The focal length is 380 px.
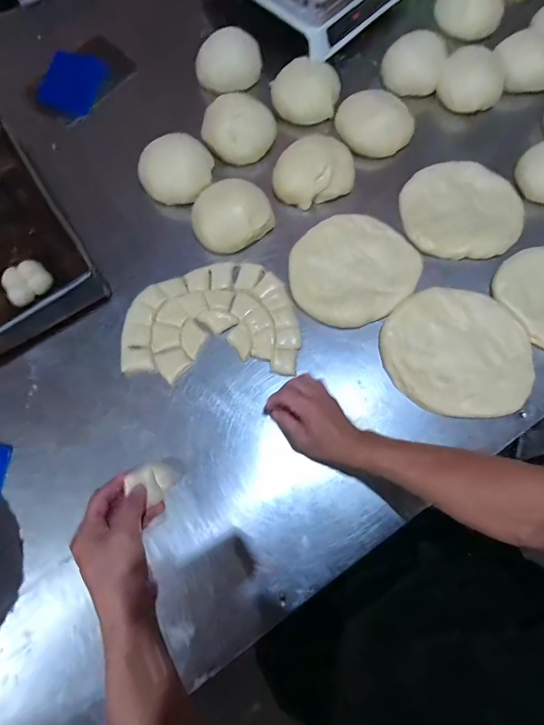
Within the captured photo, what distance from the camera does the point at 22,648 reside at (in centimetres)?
45.2

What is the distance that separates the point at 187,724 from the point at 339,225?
62.9 cm

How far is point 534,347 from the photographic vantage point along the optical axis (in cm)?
58.1

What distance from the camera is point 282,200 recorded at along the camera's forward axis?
2.151ft

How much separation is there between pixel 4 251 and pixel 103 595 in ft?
1.841

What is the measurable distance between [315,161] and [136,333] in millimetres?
396

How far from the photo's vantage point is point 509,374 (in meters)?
0.558

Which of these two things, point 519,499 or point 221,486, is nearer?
point 519,499

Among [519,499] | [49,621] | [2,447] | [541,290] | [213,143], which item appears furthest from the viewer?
[213,143]

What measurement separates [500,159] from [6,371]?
1.039 m

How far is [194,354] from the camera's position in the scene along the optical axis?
56.3 centimetres

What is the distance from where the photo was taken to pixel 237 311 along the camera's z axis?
0.581 metres

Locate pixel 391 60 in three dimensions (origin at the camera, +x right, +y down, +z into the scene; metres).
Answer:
(0.227, -0.573, 0.725)

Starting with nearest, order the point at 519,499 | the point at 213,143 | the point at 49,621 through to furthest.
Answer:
the point at 519,499, the point at 49,621, the point at 213,143

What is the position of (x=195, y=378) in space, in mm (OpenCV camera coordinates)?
(-111, 24, 554)

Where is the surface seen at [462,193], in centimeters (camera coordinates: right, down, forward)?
(32.5, -28.9, 65.2)

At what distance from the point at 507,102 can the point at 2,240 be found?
962mm

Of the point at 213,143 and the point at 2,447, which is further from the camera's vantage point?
the point at 213,143

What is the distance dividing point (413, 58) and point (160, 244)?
58.8 centimetres

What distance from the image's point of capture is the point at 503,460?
0.375 meters

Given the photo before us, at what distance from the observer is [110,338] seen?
0.575 meters

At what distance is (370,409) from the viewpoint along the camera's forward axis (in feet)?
1.795

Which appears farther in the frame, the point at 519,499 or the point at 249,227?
the point at 249,227
